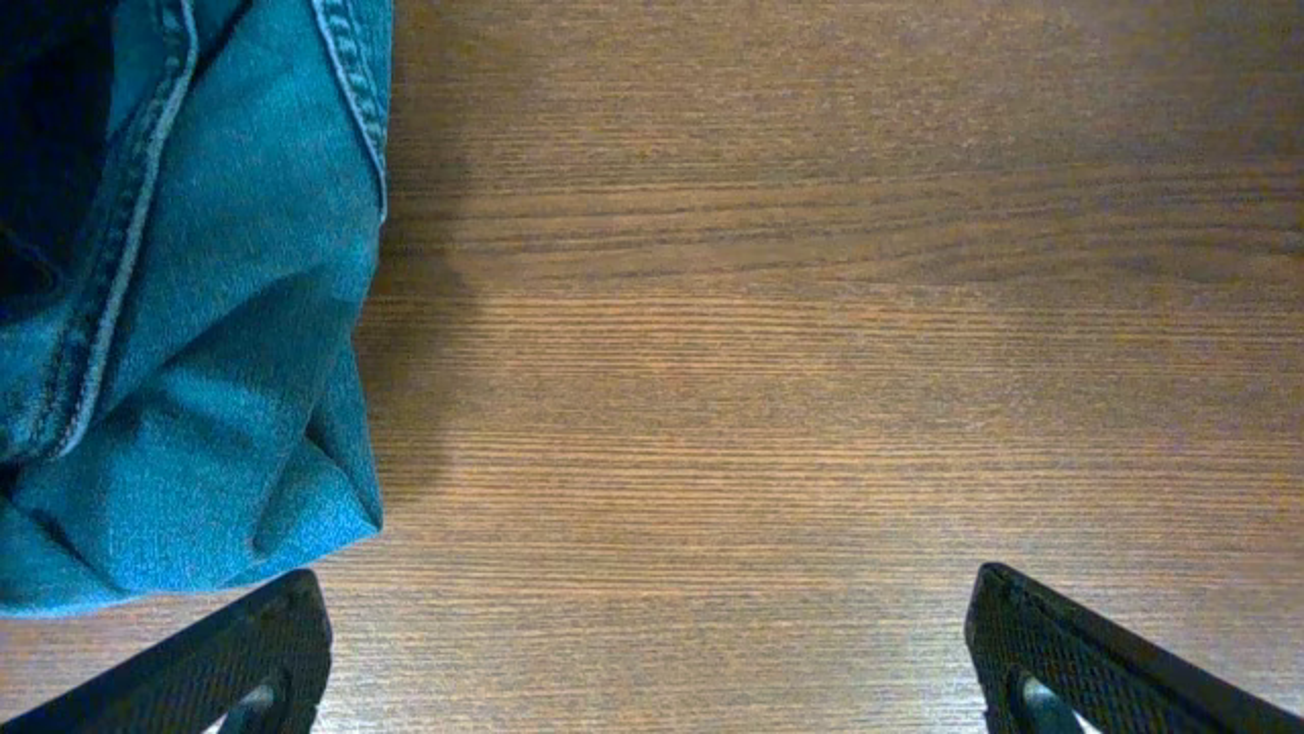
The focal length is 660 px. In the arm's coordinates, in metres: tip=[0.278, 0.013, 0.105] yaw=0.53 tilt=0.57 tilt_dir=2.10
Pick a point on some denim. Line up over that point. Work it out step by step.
Denim: pixel (188, 467)
Going straight down, the gripper lands at: (650, 517)
Gap right in the picture ≈ -0.110 m
Gap up in the picture ≈ 0.017 m
Picture right, in the arm's axes = (cos(yaw), sin(yaw)) = (cos(0.53), sin(0.53)) = (0.863, 0.506)
Picture up, in the arm's axes = (-sin(yaw), cos(yaw)) = (-0.506, 0.863)
Move = gap right · picture right + gap up · picture up = -0.110 · (0.863, 0.506) + 0.017 · (-0.506, 0.863) = (-0.104, -0.041) m
Goal = tip + move = (0.278, 0.013) + (-0.104, -0.041) = (0.174, -0.028) m
Length of the move = √((-0.104)² + (-0.041)²) = 0.112 m
Lined up already (within 0.02 m)? 0.112 ≥ 0.02, so no
